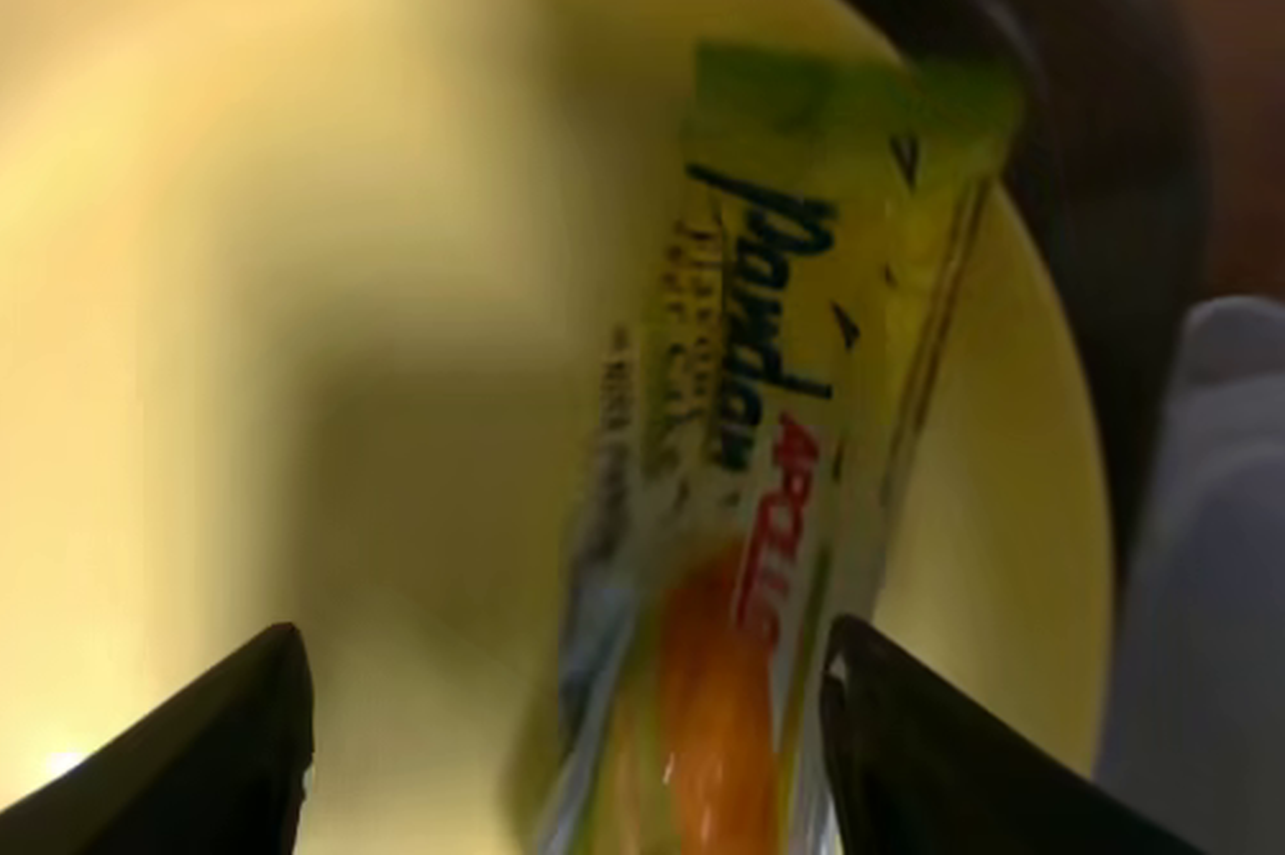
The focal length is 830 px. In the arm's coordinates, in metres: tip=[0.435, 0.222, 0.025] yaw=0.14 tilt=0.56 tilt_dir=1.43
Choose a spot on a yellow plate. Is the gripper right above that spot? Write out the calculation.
Yellow plate: pixel (203, 198)
Spot straight below the gripper: (519, 650)
Gap right in the image ~ -0.046 m
Gap up in the image ~ 0.063 m
Image right, in the arm's axes = (cos(yaw), sin(yaw)) = (cos(0.14), sin(0.14)) = (0.990, 0.140)
Image up, in the arm's axes = (-sin(yaw), cos(yaw)) = (-0.140, 0.990)
Move = gap right * image right + gap up * image up = -0.046 * (0.990, 0.140) + 0.063 * (-0.140, 0.990) = (-0.054, 0.056) m
New position = tip + move = (0.435, 0.222) + (-0.054, 0.056) = (0.381, 0.278) m
Length of the move = sqrt((-0.054)**2 + 0.056**2) = 0.078 m
Lined up (within 0.02 m)? 0.078 >= 0.02, so no
